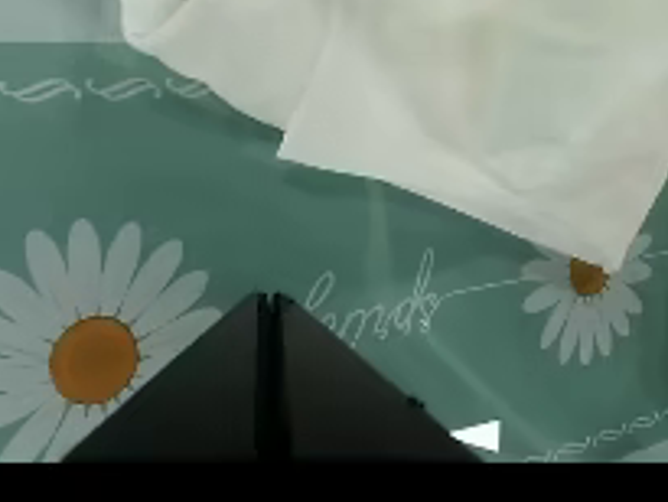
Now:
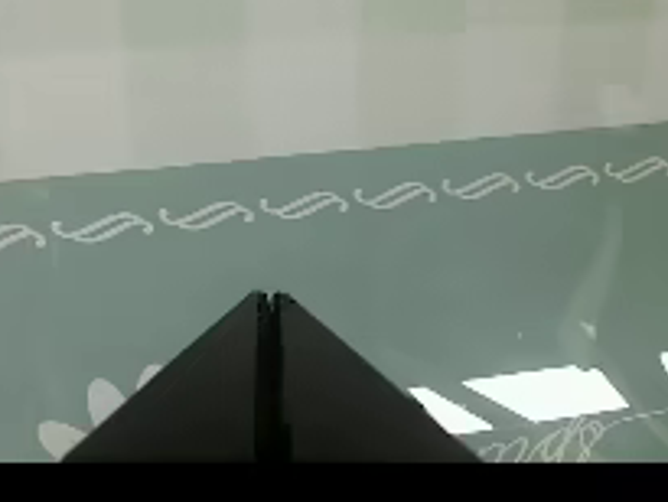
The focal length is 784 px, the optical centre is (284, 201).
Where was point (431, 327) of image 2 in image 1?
[305, 202]
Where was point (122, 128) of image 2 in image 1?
[59, 6]
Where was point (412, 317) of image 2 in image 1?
[289, 192]
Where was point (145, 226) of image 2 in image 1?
[76, 92]
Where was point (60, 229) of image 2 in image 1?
[6, 88]
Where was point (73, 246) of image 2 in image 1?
[16, 103]
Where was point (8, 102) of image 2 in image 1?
out of view
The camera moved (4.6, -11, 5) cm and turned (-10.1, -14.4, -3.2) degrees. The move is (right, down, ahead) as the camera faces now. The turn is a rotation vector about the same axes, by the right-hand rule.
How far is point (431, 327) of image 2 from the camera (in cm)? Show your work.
Same point in image 1: (305, 202)
Lens distortion: small
With the camera's turn undone = (305, 202) rotated by (10.1, 14.4, 3.2) degrees = (514, 66)
Disparity in y = 66 - 327 = -261 px
Pixels from centre = 66 - 201 = -135 px
Depth = (focal length * move down - pixels from centre * move ahead) / disparity = (784 * (-11) - (-135) * 5) / (-261) = (-8624 - (-675)) / (-261) = -7949 / (-261) = 30.5 cm
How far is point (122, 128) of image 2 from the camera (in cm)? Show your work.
Same point in image 1: (59, 6)
Lens distortion: small
With the camera's turn undone = (59, 6) rotated by (10.1, 14.4, 3.2) degrees = (270, -146)
Disparity in y = -146 - 128 = -274 px
Pixels from centre = -146 - 201 = -347 px
Depth = (focal length * move down - pixels from centre * move ahead) / disparity = (784 * (-11) - (-347) * 5) / (-274) = (-8624 - (-1735)) / (-274) = -6889 / (-274) = 25.1 cm
